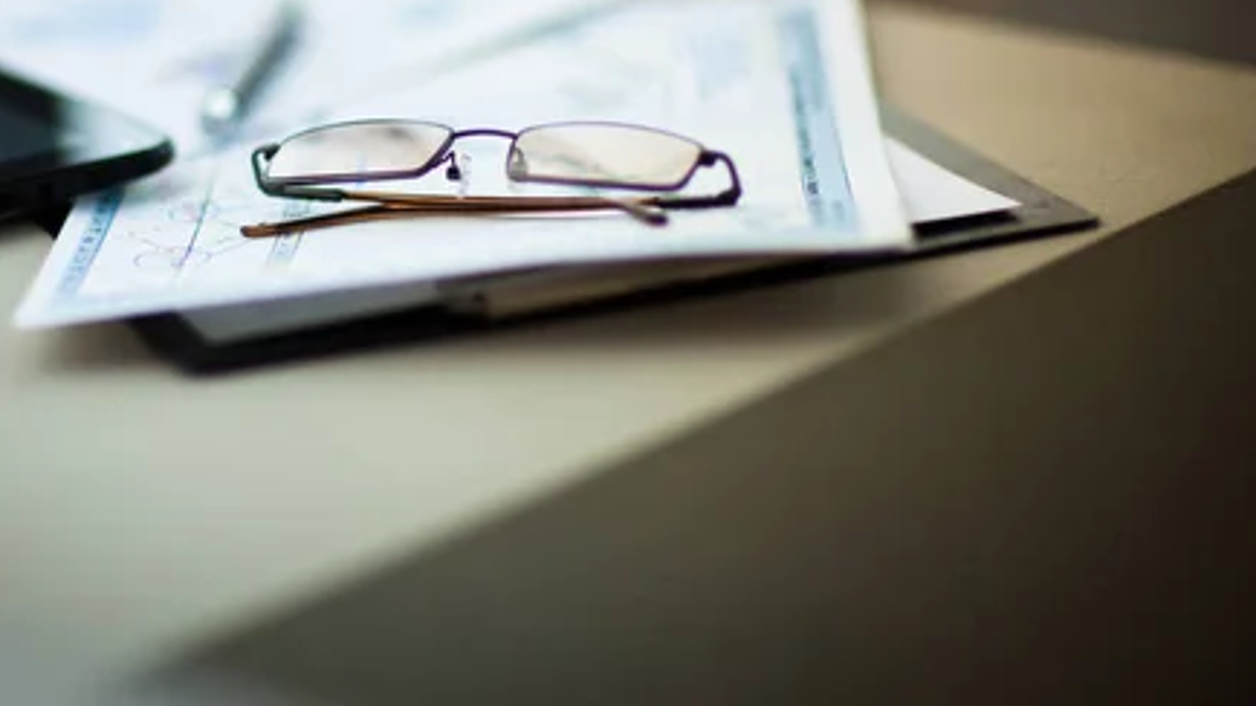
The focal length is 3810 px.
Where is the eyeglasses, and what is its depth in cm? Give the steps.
Location: (522, 166)
Endpoints: (256, 172), (736, 172)
Size in pixels = 736 − 256 = 480 px
Actual size ≈ 13.5 cm
Distance from the camera = focal length × actual size / size in pixels = 3810 × 13.5 / 480 = 107.2 cm
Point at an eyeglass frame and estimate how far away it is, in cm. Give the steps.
Location: (490, 203)
Endpoints: (253, 175), (739, 180)
Size in pixels = √((739 − 253)² + (180 − 175)²) = 486 px
Actual size ≈ 13.2 cm
Distance from the camera = focal length × actual size / size in pixels = 3810 × 13.2 / 486 = 103.5 cm
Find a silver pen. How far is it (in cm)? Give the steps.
Location: (256, 73)
Endpoints: (209, 134), (299, 7)
Size in pixels = √((299 − 209)² + (134 − 7)²) = 156 px
Actual size ≈ 4.8 cm
Distance from the camera = focal length × actual size / size in pixels = 3810 × 4.8 / 156 = 117.2 cm
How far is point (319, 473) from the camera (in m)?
0.95
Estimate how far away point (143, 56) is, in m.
1.23
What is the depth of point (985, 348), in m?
1.04
